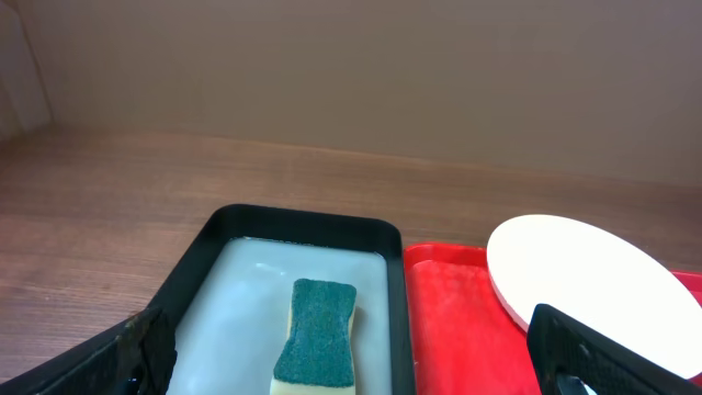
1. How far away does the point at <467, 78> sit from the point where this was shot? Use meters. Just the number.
0.543
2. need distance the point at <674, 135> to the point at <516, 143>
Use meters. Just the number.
0.250
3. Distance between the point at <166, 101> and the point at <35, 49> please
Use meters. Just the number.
0.206
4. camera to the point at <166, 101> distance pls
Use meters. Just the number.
0.589
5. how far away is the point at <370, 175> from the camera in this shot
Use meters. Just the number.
0.547
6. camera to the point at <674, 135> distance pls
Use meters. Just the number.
0.572
